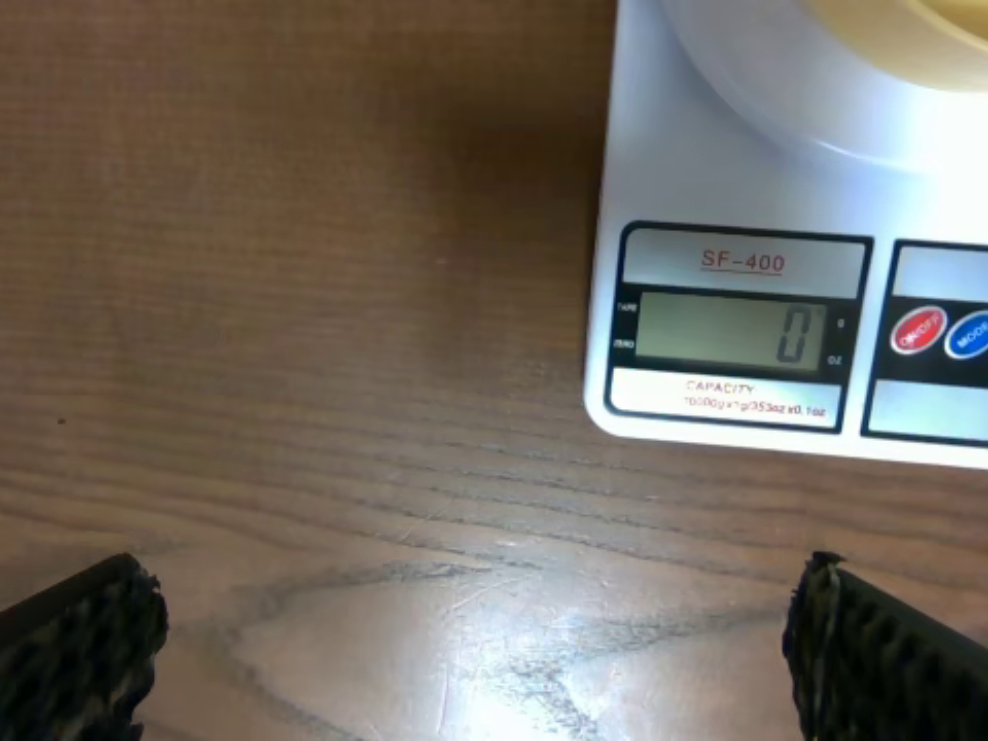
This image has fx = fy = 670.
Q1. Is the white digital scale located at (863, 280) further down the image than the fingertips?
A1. No.

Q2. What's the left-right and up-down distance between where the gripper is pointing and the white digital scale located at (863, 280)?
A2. Right: 10.4 centimetres and up: 1.4 centimetres.

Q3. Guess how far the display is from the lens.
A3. 18.7 centimetres.

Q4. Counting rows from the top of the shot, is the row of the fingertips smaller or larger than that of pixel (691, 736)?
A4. Smaller.

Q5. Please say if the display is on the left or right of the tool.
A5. Right.

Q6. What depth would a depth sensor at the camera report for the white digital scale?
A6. 18.2 centimetres.

